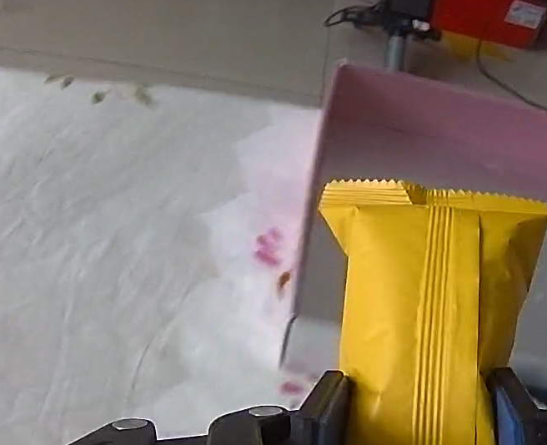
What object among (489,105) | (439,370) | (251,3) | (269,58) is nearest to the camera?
(439,370)

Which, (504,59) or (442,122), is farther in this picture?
(504,59)

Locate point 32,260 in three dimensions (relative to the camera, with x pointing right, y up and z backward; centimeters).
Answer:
(-12.8, -1.9, -30.9)

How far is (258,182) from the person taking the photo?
0.364 metres

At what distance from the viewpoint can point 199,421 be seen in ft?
0.880

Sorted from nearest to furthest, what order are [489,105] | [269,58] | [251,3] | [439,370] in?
[439,370] → [489,105] → [269,58] → [251,3]

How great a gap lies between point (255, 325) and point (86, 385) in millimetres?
88

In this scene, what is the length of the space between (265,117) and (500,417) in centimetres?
31.2

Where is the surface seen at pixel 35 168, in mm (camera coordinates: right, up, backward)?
(-141, 31, -345)

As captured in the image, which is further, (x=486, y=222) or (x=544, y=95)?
(x=544, y=95)

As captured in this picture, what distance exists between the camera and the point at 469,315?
127 millimetres

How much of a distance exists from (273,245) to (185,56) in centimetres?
70.2

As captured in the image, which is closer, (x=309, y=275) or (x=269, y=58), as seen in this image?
(x=309, y=275)

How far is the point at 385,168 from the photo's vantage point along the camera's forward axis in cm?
38.0

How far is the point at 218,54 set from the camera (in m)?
0.981

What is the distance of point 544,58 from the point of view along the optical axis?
1.125 meters

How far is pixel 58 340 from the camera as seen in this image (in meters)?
0.284

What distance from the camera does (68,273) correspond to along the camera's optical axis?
1.010 ft

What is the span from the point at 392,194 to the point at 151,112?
0.899ft

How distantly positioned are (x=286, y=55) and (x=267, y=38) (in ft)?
0.170

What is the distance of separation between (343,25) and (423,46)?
15.0 cm

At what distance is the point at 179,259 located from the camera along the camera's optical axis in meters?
0.322

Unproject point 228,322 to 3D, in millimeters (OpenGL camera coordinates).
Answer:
(-23, -48, -303)
